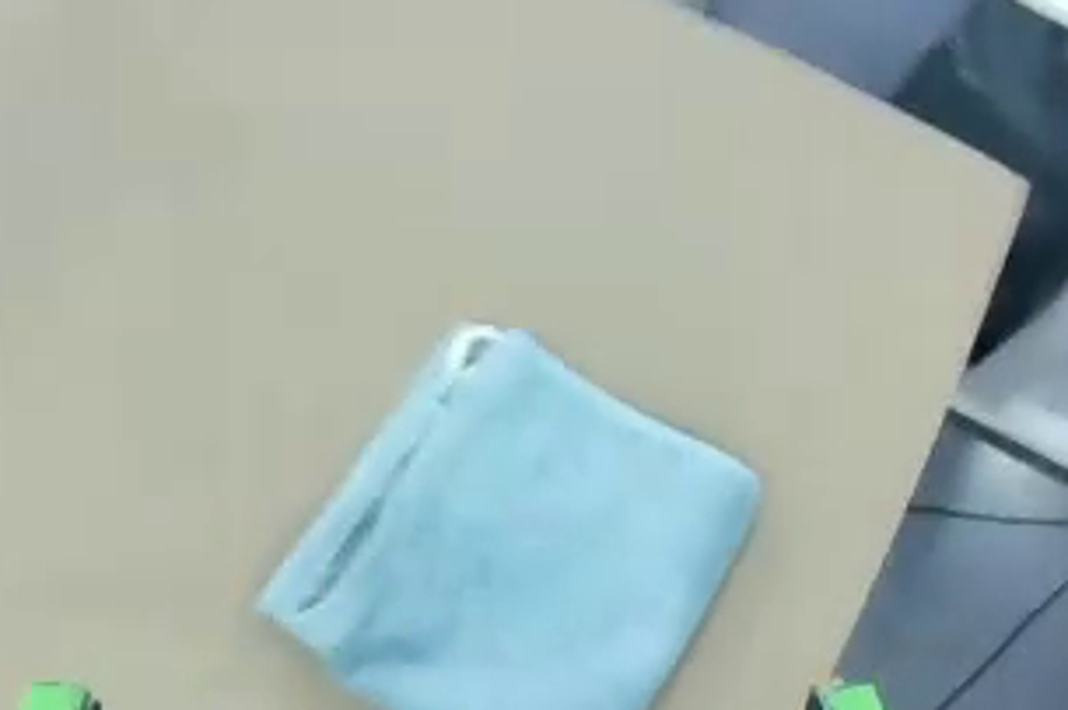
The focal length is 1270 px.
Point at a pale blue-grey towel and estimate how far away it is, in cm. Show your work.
Position in the image: (519, 568)
Edge pixels: (357, 458), (677, 659)
Apparent size = sqrt((677 - 357)^2 + (659 - 458)^2) = 378 px
Actual size ≈ 18.3 cm
Distance = focal length * actual size / apparent size = 1270 * 18.3 / 378 = 61.5 cm
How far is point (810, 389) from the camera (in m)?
0.642
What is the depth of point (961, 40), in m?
1.235
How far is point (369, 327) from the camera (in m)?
0.654
